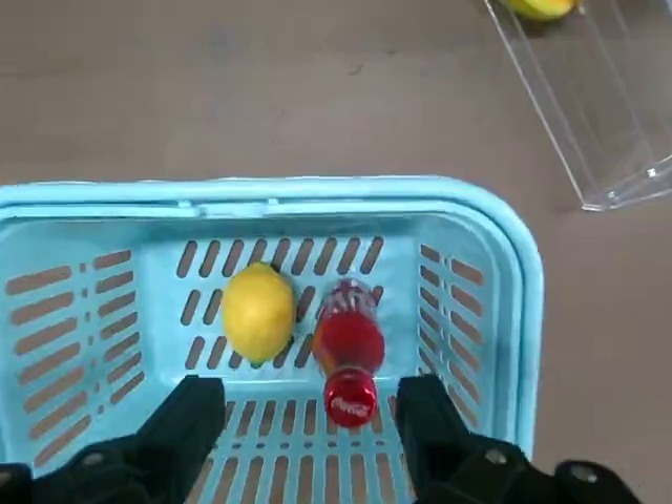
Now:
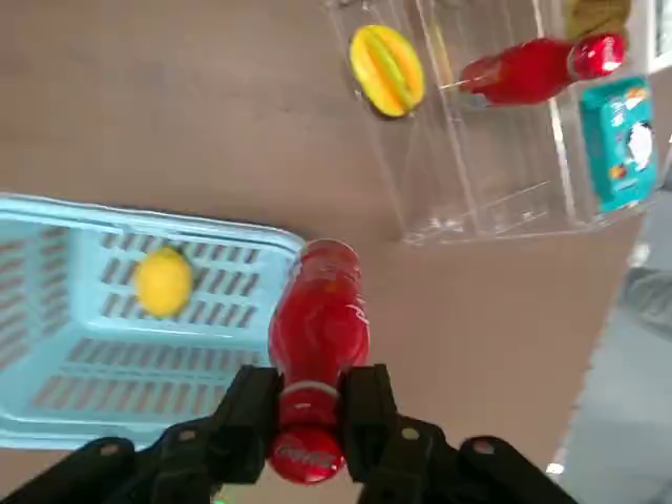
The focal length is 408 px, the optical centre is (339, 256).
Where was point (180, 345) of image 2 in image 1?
[288, 400]
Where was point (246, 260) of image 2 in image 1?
[363, 267]
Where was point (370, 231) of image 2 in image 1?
[531, 203]
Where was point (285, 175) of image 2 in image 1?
[401, 143]
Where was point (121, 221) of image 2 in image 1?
[186, 193]
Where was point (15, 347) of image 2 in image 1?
[72, 421]
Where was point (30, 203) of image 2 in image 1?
[52, 185]
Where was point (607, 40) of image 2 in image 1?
out of view
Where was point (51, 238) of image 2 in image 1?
[111, 267]
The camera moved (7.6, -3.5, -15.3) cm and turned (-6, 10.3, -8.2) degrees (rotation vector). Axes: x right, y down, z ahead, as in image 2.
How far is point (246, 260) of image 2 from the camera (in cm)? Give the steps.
Same point in image 1: (363, 267)
Lens distortion: small
With the camera's turn undone = (363, 267) rotated by (6, -10.3, 8.2) degrees = (291, 222)
Shift in x = 291 − 246 = 45 px
Pixels from centre = 291 − 339 = -48 px
Depth = (focal length × move right − pixels from centre × move ahead) / shift = (408 × 7.6 − (-48) × (-15.3)) / 45 = (3100.8 − 734.4) / 45 = 2366.4 / 45 = 52.6 cm
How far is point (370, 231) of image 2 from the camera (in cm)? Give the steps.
Same point in image 1: (531, 203)
Lens distortion: small
With the camera's turn undone = (531, 203) rotated by (6, -10.3, 8.2) degrees = (458, 186)
Shift in x = 458 − 370 = 88 px
Pixels from centre = 458 − 339 = 119 px
Depth = (focal length × move right − pixels from centre × move ahead) / shift = (408 × 7.6 − 119 × (-15.3)) / 88 = (3100.8 − (-1820.7)) / 88 = 4921.5 / 88 = 55.9 cm
